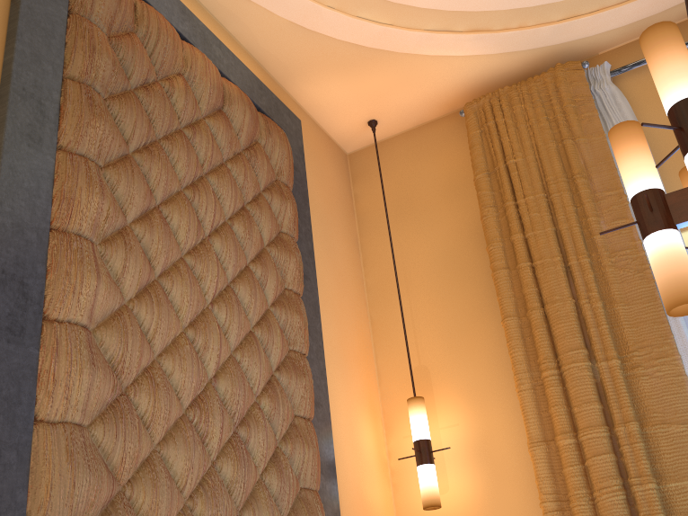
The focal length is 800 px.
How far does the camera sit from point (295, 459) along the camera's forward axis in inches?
124

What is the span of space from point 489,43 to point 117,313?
269 centimetres

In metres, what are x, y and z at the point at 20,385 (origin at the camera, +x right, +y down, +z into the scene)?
(-0.85, 0.33, 2.07)

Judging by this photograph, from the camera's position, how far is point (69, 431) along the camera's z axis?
2126mm

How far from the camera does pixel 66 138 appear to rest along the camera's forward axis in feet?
8.26

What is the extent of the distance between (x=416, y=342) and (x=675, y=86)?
2.78 meters

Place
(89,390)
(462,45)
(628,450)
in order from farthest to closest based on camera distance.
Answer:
(462,45) > (628,450) > (89,390)

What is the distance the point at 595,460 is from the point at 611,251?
3.30 ft

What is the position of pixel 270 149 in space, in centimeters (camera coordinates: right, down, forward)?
(-35, -52, 385)

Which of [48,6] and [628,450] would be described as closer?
[48,6]

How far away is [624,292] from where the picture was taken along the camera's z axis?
3.75 m

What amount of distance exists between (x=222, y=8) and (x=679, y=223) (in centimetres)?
263

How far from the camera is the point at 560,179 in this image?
4.09 meters

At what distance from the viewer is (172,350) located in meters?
2.66

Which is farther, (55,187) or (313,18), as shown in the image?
(313,18)

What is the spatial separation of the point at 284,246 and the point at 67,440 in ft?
5.52

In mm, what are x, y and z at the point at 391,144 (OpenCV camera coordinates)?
(293, -706, 4941)

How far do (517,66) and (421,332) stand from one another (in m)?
1.60

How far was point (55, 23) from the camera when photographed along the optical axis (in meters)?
2.67

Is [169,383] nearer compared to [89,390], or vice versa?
[89,390]

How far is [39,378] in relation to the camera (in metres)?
2.13

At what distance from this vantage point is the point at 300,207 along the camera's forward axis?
13.2 ft

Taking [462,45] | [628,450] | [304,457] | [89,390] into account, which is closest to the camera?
[89,390]
